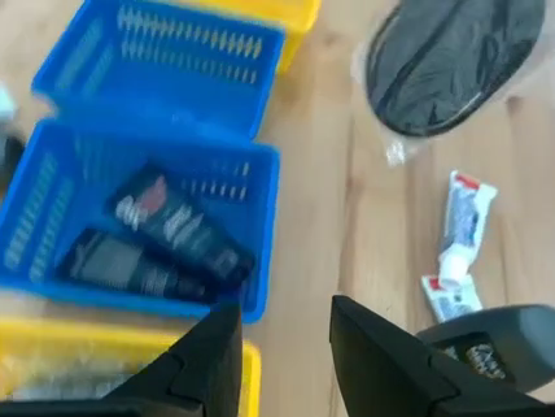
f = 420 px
Would the small white tube at pixel (472, 195) appear on the right or left if this photo were shown unmirrored?
Answer:
right
If they were matching objects, which would take up fewer pixels in this wrist-camera shot, the small white tube at pixel (472, 195) or the thumb-sized dark bottle at pixel (516, 342)?
Answer:
the small white tube
Does moving the blue tray at pixel (81, 160) to the image centre require decreasing its x-coordinate?
Answer:
no
Would nudging the small white tube at pixel (472, 195) a little to the left in the camera's view make the gap between the small white tube at pixel (472, 195) and the gripper smaller or larger?
Answer:
smaller
Would it be wrong to say the gripper is to the left of the thumb-sized dark bottle at pixel (516, 342) in the wrist camera image?
Answer:
no
